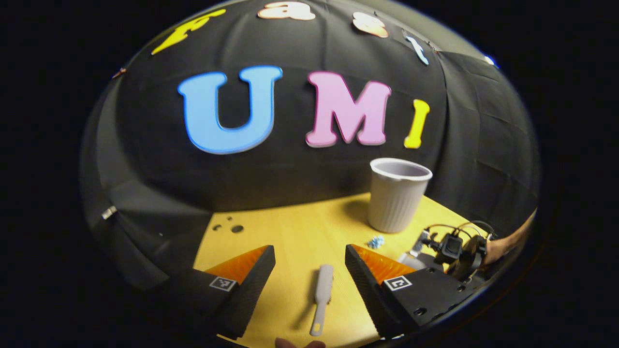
In the real scene, the spot at pixel (183, 205) and the ribbed grey garbage bin seen at (397, 195) are separated by 839mm, point to point.
In terms of distance to the camera, between the yellow table seen at (290, 227) and the ribbed grey garbage bin seen at (397, 195) the larger belongs to the yellow table.
Seen from the camera, the pale blue scrap seen at (376, 241) lies at a depth of 469mm.
Comparing how far the spot at pixel (257, 195) and the spot at pixel (259, 113) are from the camera, the nearer is the spot at pixel (259, 113).
Along the camera's viewing axis, the spot at pixel (183, 205) is 502mm out.
In this photo, of the spot at pixel (206, 173) and the spot at pixel (405, 146), the one closer to the camera is the spot at pixel (206, 173).
In camera coordinates, the spot at pixel (285, 145) has a depth of 501mm.
